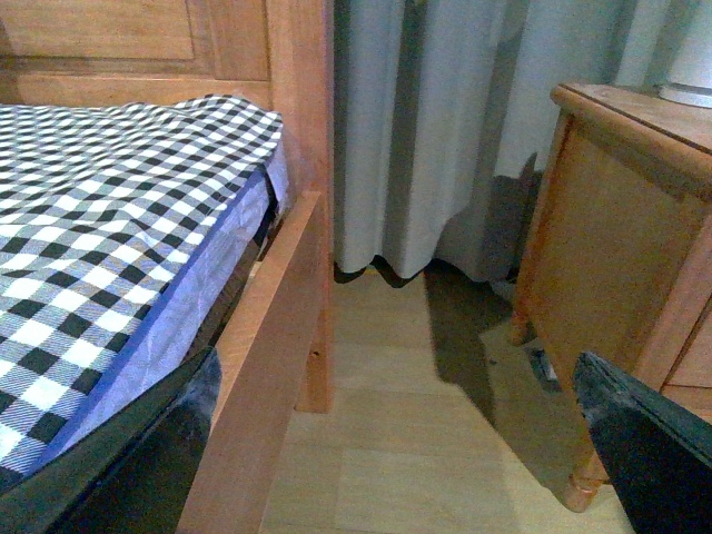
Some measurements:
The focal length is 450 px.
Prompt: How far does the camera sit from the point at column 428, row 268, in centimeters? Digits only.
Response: 116.2

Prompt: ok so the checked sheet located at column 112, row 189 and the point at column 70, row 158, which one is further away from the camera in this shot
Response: point at column 70, row 158

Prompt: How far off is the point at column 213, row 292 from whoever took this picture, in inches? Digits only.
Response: 11.1

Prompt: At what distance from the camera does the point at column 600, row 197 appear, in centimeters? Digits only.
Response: 57.6

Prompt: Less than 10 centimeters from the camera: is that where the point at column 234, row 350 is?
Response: No.

